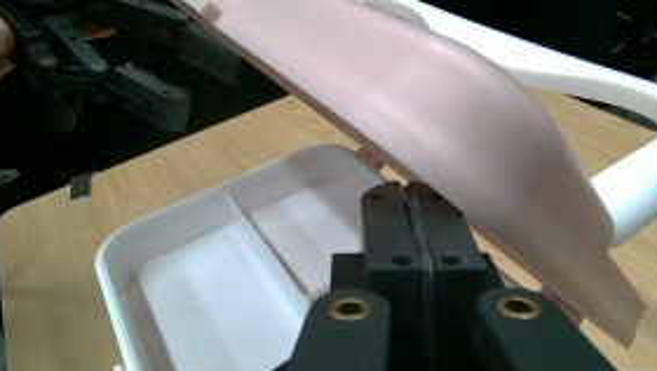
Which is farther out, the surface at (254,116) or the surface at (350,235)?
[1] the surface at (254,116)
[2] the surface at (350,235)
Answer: 1
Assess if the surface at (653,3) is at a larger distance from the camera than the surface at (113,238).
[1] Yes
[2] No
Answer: 1
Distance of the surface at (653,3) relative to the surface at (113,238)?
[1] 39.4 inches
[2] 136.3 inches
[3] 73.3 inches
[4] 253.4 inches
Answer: 3
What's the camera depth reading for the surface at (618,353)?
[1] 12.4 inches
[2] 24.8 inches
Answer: 1
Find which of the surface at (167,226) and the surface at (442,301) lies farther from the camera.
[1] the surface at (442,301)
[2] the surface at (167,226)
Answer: 2
